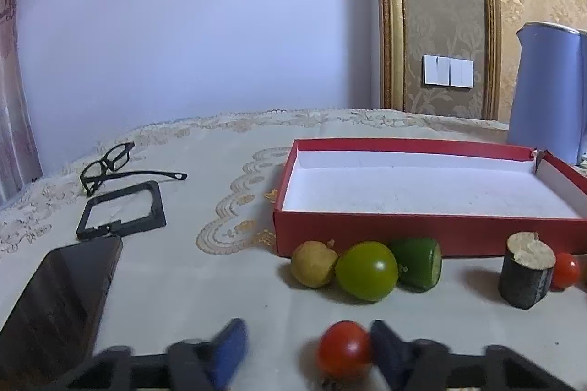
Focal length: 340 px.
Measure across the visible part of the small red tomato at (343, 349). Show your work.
Physical span ≈ 2.7 cm
Opposite edges: (343, 320), (343, 380)
Span in the image = 380 - 320 = 60 px
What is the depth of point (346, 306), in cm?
19.1
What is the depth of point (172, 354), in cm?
9.0
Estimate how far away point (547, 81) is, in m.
0.391
